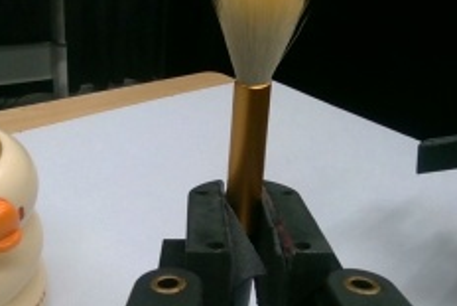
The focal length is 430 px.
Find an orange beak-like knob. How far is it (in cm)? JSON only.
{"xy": [0, 216], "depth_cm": 16.6}
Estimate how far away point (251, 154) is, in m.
0.094
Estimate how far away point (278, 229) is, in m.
0.087
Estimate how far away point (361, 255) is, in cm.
32.4
